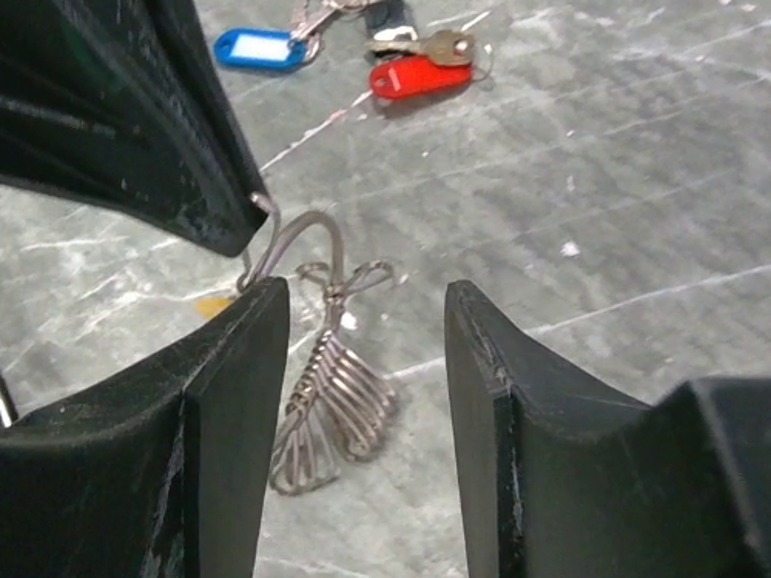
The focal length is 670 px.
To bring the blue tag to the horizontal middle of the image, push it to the right.
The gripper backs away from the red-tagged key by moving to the left.
